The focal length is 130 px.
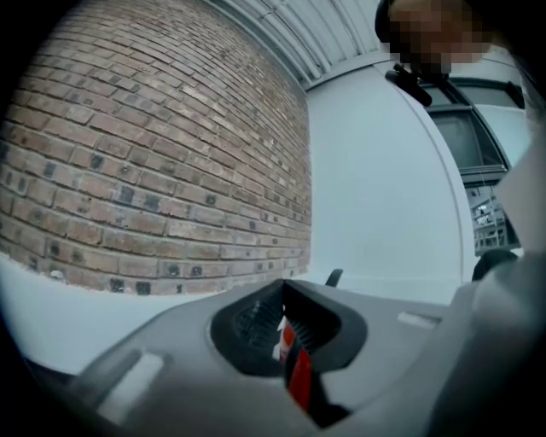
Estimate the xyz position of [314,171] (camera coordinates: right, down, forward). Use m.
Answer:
(0.321, -0.400, 1.068)

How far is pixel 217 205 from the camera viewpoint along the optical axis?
1.390 feet

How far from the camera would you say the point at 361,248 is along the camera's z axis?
73.8cm

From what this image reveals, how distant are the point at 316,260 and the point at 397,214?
0.631 metres

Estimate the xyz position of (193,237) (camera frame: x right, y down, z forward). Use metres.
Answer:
(-0.260, 0.065, 0.352)

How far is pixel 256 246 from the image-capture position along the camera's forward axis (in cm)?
54.6

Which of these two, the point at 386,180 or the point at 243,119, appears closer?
the point at 243,119

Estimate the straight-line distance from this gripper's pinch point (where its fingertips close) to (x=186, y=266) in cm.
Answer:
36.6

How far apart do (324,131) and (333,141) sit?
0.188m

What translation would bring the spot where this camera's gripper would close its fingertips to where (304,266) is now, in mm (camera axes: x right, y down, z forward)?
(182, 296, 741)

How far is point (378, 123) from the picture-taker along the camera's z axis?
787mm

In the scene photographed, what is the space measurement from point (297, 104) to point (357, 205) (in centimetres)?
113.9

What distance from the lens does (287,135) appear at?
0.822 m

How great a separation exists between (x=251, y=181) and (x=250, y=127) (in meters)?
0.292

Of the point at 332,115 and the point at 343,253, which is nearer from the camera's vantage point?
the point at 343,253

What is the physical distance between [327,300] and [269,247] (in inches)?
21.61

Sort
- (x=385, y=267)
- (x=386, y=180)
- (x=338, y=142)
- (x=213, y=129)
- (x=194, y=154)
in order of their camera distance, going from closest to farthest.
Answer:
(x=194, y=154)
(x=213, y=129)
(x=385, y=267)
(x=386, y=180)
(x=338, y=142)

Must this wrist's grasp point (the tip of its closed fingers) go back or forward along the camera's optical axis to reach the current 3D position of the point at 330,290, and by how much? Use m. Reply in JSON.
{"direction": "back", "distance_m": 0.026}

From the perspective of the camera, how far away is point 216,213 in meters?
0.418

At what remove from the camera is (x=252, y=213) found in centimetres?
54.7

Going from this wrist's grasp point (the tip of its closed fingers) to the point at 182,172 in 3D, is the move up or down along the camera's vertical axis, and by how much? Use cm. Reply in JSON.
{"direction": "up", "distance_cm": 19.0}

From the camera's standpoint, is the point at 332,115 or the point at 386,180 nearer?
the point at 386,180

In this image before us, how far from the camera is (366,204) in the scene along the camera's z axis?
775mm

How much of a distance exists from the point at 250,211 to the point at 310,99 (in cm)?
176.9

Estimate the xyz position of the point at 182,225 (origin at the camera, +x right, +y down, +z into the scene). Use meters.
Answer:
(-0.281, 0.027, 0.331)

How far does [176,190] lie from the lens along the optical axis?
0.320 metres

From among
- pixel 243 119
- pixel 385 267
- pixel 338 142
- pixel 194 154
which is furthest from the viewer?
pixel 338 142
